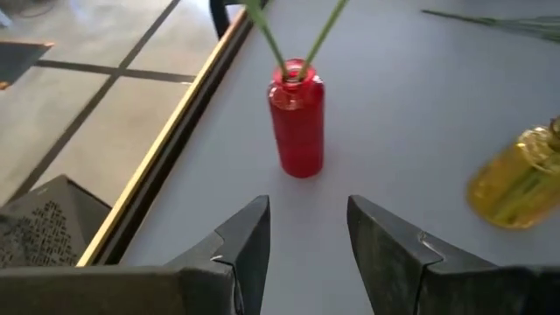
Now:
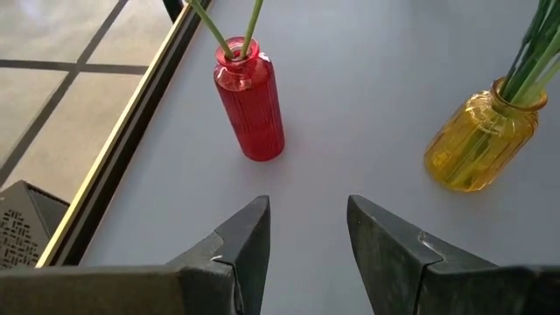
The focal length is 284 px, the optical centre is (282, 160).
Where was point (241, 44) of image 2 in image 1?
[299, 67]
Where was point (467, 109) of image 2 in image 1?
[518, 145]
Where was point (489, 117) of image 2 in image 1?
[544, 155]
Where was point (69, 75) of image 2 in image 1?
[110, 78]
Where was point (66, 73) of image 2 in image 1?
[108, 76]
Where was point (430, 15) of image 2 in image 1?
[475, 45]
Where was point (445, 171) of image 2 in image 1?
[489, 204]
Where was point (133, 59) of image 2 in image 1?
[172, 68]
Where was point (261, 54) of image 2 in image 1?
[315, 78]
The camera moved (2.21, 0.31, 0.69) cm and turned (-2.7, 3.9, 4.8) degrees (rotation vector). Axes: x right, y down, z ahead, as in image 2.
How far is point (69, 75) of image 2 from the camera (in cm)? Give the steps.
Match in image 1: (110, 78)
Lens distortion: small
With the camera's turn undone = (110, 78) rotated by (2.7, -3.9, -4.8) degrees = (72, 76)
Parallax in x = 72 − 69 = 3 px, too small to triangulate
Depth by eye ≈ 172.2 cm
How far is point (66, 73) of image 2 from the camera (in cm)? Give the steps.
Match in image 1: (108, 76)
Lens distortion: small
With the camera's turn undone = (108, 76) rotated by (2.7, -3.9, -4.8) degrees = (70, 74)
Parallax in x = 70 − 66 = 4 px, too small to triangulate
Depth by eye ≈ 173.4 cm
